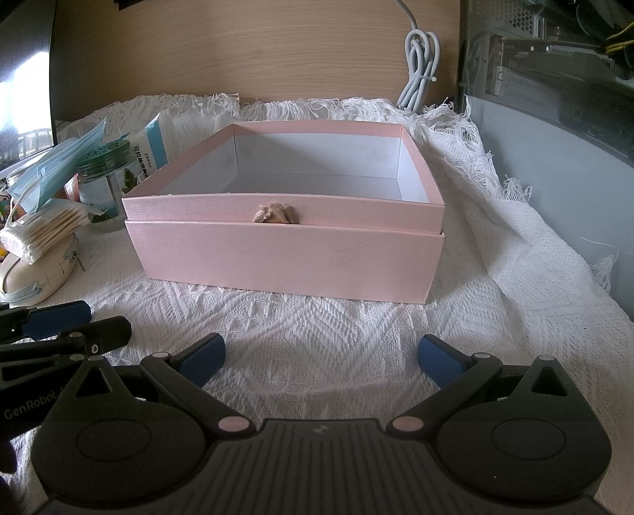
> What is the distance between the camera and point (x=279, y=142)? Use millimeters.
316 millimeters
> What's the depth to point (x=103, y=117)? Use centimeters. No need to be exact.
32 centimeters
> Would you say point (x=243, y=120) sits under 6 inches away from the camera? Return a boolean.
false
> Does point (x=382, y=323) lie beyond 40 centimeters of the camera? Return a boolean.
false
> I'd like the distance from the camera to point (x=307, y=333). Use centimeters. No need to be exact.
18 centimeters
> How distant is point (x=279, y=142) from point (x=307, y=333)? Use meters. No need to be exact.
0.23 meters
